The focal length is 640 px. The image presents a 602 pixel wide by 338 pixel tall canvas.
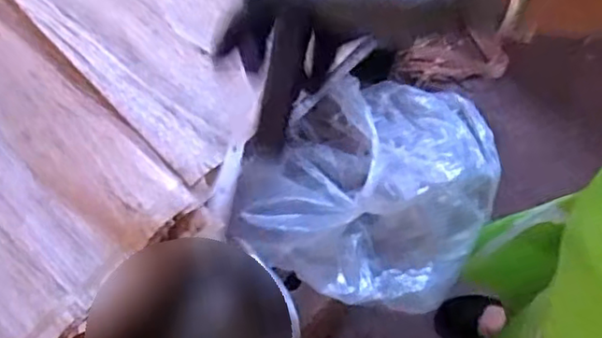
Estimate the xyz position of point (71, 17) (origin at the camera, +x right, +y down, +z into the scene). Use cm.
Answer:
(-19.9, -13.2, 55.9)

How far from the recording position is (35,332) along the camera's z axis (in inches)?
18.36

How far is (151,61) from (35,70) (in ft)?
0.310

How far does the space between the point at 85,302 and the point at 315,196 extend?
219 mm

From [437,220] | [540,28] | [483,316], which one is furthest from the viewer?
[483,316]

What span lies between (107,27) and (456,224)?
15.56 inches

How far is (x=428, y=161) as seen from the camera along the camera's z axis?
647mm

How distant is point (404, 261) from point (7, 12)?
43.4cm

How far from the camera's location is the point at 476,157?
0.663 metres

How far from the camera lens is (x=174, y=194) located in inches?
19.37

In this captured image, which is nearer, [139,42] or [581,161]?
[139,42]

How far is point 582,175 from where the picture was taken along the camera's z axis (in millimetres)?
1355

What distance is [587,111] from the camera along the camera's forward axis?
4.388ft

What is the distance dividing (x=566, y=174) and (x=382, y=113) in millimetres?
847

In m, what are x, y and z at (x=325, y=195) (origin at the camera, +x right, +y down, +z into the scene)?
(0.023, 0.024, 0.593)

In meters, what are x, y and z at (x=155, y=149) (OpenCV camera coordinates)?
(-0.116, -0.015, 0.517)

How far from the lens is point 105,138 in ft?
1.673

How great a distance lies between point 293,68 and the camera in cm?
40.1

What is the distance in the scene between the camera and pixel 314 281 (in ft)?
1.950

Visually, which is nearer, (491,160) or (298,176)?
(298,176)

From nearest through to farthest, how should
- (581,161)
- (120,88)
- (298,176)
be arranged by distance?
(120,88), (298,176), (581,161)

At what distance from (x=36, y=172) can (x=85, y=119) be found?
0.183ft

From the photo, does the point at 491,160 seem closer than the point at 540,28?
No
